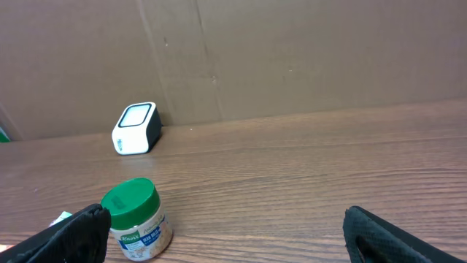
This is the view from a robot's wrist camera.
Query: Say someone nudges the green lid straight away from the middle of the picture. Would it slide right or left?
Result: left
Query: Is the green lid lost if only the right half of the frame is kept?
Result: yes
